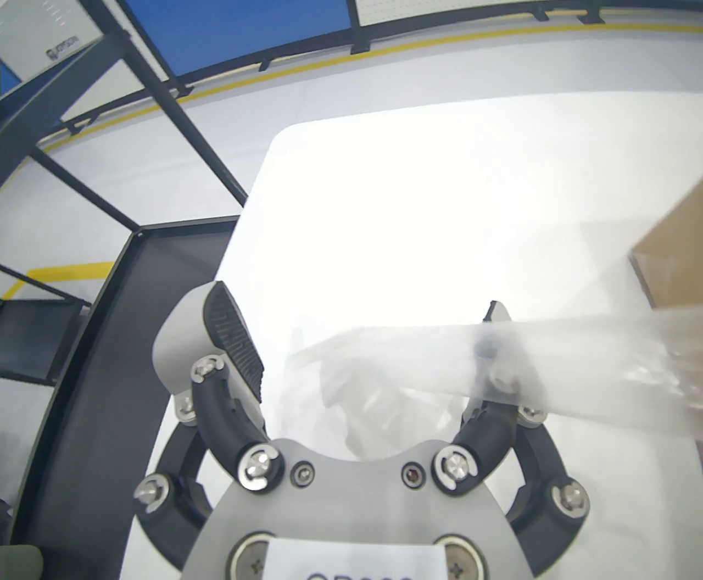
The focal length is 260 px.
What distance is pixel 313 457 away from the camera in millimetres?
62

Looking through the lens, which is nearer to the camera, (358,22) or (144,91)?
(358,22)

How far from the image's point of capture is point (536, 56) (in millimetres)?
1332

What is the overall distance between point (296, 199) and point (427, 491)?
0.893ft

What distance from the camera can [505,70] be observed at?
52.03 inches

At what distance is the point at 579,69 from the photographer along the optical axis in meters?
1.214

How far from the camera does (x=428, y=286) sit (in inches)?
7.84

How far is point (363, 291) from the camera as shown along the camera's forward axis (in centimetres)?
21.0

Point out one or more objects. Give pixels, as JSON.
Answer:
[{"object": "clear tape strip", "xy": [576, 358]}]

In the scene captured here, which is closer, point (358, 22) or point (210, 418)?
point (210, 418)

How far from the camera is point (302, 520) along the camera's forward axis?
0.169 ft

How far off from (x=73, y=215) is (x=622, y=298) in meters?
2.454

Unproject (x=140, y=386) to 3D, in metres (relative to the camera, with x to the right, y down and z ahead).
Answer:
(-0.398, 0.176, 0.458)

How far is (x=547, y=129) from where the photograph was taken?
241mm

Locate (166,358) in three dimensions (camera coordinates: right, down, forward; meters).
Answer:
(-0.061, 0.021, 0.080)

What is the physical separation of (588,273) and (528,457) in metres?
0.159

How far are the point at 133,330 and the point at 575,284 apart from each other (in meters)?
0.715

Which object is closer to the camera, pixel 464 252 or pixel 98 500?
pixel 464 252
